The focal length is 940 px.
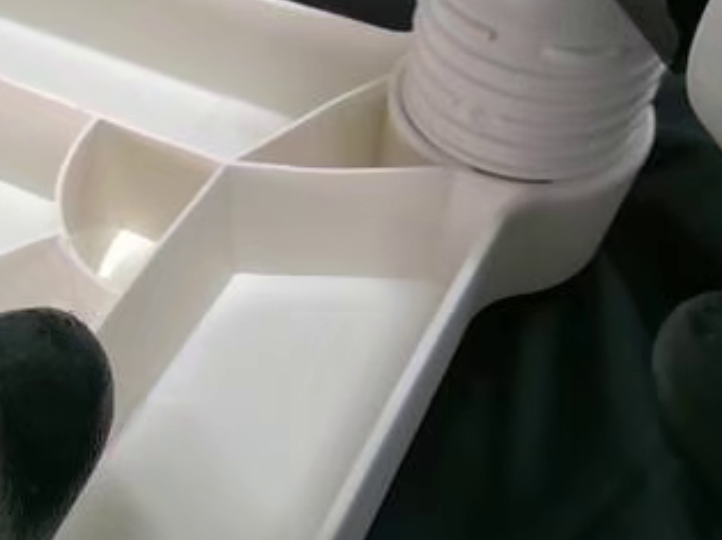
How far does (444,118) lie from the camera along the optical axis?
188 mm

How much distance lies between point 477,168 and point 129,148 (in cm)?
7.4

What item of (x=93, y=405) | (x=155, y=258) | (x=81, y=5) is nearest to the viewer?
(x=93, y=405)

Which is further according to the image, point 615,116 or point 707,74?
point 615,116

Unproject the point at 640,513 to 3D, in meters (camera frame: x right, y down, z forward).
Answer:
(0.059, 0.051, 0.202)

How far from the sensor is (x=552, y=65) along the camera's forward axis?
171mm

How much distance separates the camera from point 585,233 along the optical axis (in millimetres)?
210

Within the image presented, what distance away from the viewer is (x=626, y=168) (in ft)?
0.653

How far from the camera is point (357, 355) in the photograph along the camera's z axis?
0.623 feet

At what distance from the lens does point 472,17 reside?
172 mm

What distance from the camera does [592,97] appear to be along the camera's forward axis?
177 millimetres

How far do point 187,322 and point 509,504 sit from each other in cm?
7.8

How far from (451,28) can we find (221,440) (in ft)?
0.291

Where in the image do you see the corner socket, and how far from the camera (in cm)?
(548,226), 20.1 cm

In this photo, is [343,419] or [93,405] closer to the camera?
[93,405]

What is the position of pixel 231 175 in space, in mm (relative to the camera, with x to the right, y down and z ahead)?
(-27, -19, 190)

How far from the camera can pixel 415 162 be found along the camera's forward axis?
0.198 m

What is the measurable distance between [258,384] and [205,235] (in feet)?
0.106
